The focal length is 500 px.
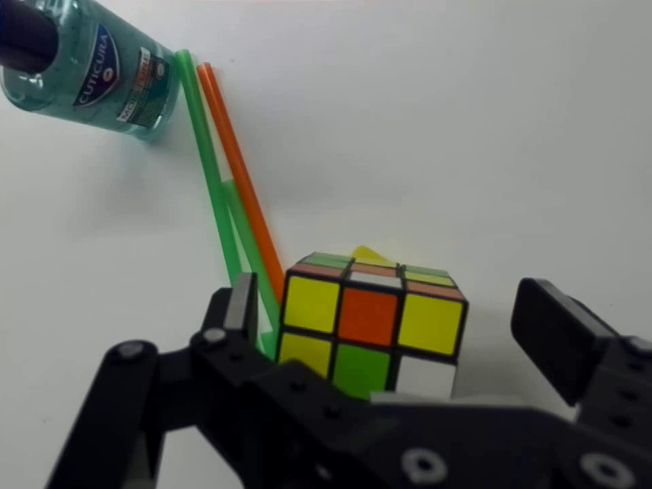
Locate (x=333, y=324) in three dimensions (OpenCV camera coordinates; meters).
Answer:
(0.002, 0.027, 0.165)

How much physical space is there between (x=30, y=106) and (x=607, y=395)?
206mm

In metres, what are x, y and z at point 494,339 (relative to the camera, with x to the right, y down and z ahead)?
(0.084, 0.048, 0.256)

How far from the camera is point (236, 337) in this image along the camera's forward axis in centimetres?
11.6

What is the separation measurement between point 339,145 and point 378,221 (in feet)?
0.144

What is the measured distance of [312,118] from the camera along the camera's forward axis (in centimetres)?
25.8

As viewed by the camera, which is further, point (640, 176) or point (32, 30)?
point (640, 176)

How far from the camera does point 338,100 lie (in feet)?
0.839

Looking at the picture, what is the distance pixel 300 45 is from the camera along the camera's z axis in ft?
0.841

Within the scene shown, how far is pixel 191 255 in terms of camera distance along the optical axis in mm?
274

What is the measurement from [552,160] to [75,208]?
25.5cm

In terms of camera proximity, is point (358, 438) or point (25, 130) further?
point (25, 130)

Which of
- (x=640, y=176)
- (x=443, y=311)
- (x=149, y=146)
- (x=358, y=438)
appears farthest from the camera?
(x=149, y=146)

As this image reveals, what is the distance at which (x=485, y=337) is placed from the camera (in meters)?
0.257

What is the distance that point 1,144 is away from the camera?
282mm

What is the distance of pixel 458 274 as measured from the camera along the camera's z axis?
25.6cm
